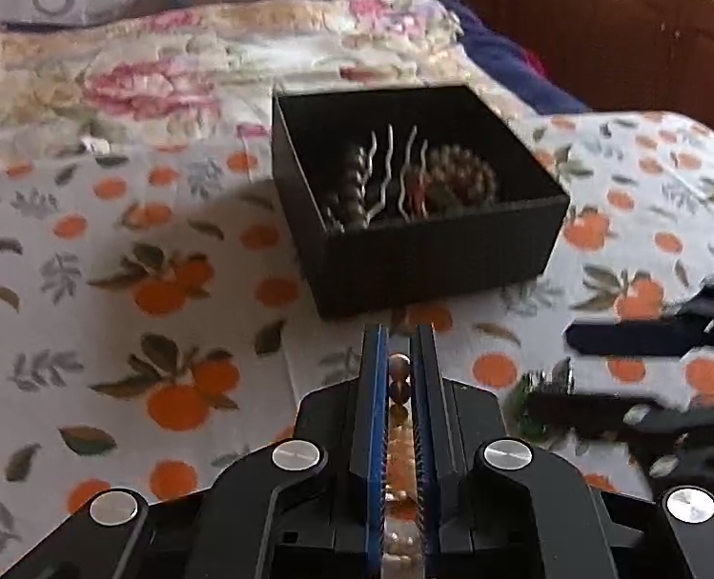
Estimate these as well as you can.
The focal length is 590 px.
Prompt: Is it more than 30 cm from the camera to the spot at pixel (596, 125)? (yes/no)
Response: Yes

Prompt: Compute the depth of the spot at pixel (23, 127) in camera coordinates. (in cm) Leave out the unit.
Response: 91.9

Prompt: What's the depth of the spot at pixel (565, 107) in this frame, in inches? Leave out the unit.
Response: 43.4

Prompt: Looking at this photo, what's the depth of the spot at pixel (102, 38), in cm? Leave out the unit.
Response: 119.1

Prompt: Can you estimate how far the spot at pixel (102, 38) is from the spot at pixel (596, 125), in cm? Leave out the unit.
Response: 117.9

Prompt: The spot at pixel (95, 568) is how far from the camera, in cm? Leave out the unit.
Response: 6.1

